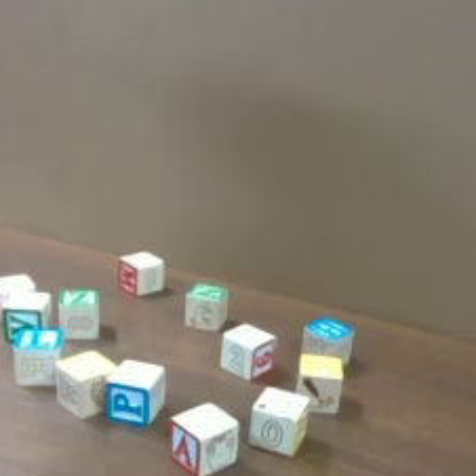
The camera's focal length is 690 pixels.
If a robot that mixes up left and right were told to grab the one on the left in this view, which of the cream cube near (276, 434) or the blue-edged cube near (135, 384) would it grab? Answer in JSON.
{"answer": "the cream cube"}
Suppose the cream cube near (276, 434) stays put and the blue-edged cube near (135, 384) gets nudged away from it. Seen from the camera, does the blue-edged cube near (135, 384) slide right or left? Answer in JSON.
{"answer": "left"}
